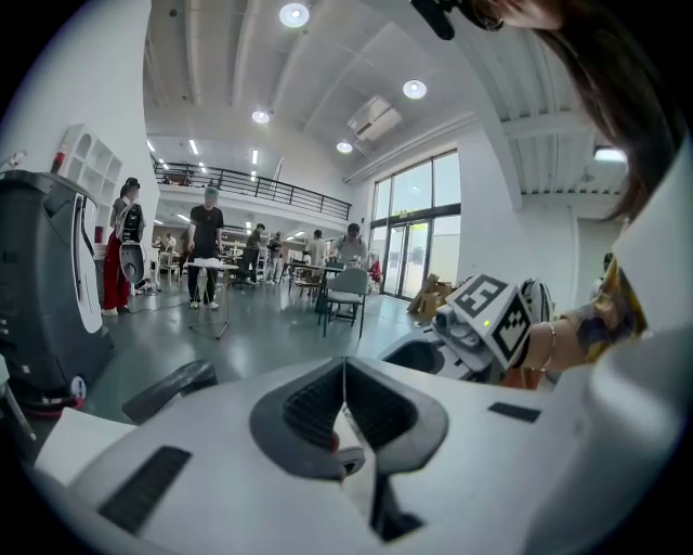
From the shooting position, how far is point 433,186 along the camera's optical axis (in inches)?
147.01

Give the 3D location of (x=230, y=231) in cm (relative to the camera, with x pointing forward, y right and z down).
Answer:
(569.9, -460.4, -184.3)

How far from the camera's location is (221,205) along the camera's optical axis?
3981mm

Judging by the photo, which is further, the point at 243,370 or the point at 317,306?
the point at 317,306

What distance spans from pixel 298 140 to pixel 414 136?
13.353ft

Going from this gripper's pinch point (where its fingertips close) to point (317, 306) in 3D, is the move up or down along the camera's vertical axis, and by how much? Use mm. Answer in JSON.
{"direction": "down", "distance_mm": 390}

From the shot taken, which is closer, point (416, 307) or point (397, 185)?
point (416, 307)

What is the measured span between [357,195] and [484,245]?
4948 millimetres

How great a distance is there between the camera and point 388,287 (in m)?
5.001

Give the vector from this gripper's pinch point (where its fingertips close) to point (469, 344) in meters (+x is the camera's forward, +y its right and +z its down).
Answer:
(0.021, 0.115, 0.013)

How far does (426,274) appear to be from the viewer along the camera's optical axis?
396.7 cm

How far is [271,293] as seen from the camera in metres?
3.480

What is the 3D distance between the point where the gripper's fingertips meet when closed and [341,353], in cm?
143.7

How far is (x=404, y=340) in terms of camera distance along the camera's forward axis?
21.9cm

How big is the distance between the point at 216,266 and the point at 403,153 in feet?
17.541

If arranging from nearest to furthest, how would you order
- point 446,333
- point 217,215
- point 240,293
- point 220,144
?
point 446,333 < point 217,215 < point 240,293 < point 220,144

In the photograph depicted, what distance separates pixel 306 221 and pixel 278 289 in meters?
2.729

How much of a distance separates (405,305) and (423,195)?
305.3 cm

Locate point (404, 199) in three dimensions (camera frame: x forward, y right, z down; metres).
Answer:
(4.583, 1.846, -2.368)

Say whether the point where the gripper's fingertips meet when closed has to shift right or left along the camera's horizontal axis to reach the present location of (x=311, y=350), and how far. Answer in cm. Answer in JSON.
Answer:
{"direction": "left", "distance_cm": 30.6}

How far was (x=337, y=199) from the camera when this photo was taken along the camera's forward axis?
609.9 cm

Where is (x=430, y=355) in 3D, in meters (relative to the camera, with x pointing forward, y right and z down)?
(0.184, 0.111, 0.100)

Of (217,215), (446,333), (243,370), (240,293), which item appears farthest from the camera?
(240,293)

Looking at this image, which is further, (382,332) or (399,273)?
(399,273)

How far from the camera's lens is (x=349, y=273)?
1.622 m

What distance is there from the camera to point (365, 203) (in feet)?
18.841

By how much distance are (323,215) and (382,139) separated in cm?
325.2
